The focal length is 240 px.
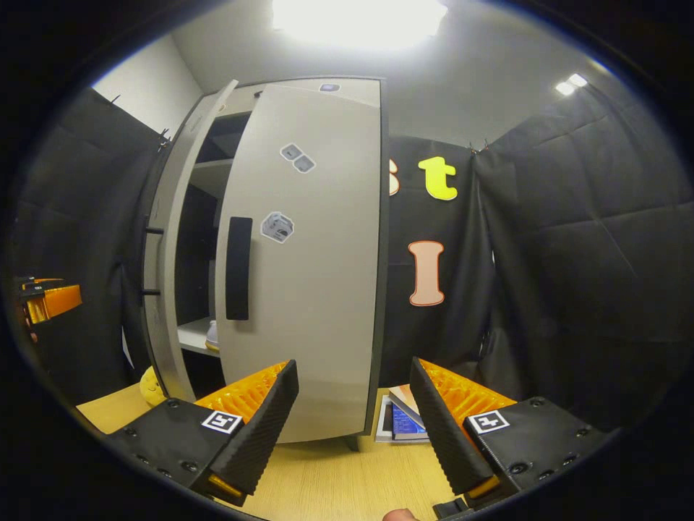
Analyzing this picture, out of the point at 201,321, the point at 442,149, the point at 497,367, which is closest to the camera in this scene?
the point at 201,321

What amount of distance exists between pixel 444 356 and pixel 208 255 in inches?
40.18

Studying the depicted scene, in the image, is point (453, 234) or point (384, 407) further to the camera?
point (453, 234)

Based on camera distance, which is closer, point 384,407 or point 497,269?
point 384,407

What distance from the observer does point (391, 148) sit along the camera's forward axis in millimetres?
1015

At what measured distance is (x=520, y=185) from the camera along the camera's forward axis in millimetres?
664

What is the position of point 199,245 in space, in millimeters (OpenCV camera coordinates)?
(-422, -51, 566)

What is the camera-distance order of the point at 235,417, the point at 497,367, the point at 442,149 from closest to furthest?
the point at 235,417, the point at 497,367, the point at 442,149

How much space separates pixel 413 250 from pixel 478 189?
0.479 m

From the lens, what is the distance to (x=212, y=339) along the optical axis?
351mm

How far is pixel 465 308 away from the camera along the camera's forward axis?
2.932 feet

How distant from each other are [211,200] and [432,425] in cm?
75.7

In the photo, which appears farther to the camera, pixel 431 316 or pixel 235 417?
pixel 431 316

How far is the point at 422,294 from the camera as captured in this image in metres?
0.927

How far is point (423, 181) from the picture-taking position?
3.210 ft

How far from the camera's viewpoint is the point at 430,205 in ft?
3.160

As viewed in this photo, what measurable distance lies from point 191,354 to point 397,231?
922 millimetres

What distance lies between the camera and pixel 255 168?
273 mm

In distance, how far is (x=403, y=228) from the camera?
3.152 feet

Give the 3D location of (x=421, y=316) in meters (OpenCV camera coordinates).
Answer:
(0.317, 0.269, 0.917)

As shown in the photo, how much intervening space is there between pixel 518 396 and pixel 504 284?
52.9cm

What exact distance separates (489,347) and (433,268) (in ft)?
1.569

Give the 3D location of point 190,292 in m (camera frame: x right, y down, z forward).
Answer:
(-0.431, 0.096, 0.524)
